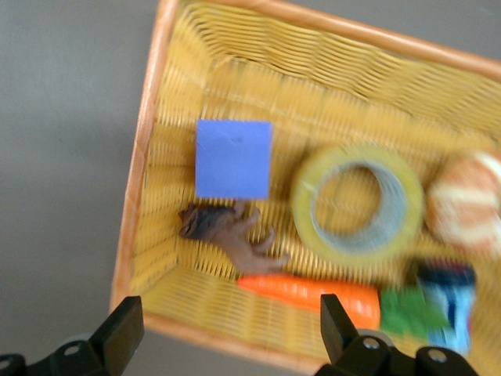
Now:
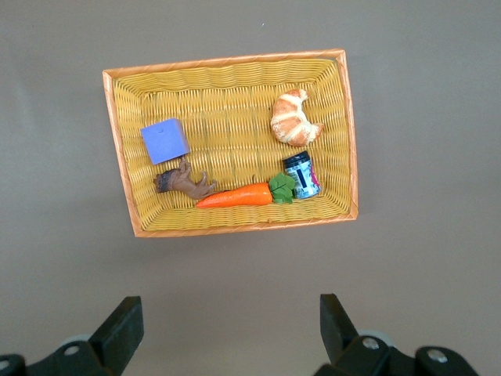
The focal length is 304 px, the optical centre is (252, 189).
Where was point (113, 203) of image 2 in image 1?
[97, 220]
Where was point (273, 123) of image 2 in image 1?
[441, 198]
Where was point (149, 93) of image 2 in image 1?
[233, 57]
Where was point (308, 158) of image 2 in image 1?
[472, 282]
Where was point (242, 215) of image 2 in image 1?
[315, 335]
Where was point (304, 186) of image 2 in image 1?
[449, 331]
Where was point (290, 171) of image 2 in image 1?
[432, 292]
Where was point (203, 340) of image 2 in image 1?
out of view
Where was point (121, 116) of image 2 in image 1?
[170, 79]
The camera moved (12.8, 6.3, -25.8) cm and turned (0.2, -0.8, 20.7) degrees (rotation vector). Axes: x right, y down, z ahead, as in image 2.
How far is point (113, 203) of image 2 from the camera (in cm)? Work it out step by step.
In image 1: (97, 220)
Lens distortion: small
Without the rotation = (97, 220) rotated by (-0.2, 0.8, -20.7) degrees = (123, 273)
Parallax in y = 273 − 203 = 70 px
Pixels from centre = 273 − 189 = 84 px
Depth = (focal length × move down − pixels from centre × move ahead) / parallax = (304 × 6.3 − 84 × (-25.8)) / 70 = (1915.2 − (-2167.2)) / 70 = 4082.4 / 70 = 58.3 cm
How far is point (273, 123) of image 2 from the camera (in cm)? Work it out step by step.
In image 1: (441, 198)
Lens distortion: small
Without the rotation = (441, 198) rotated by (-0.2, 0.8, -20.7) degrees = (438, 130)
Parallax in x = 438 − 273 = 165 px
Pixels from centre = 438 − 252 = 186 px
Depth = (focal length × move right − pixels from centre × move ahead) / parallax = (304 × 12.8 − 186 × (-25.8)) / 165 = (3891.2 − (-4798.8)) / 165 = 8690 / 165 = 52.7 cm
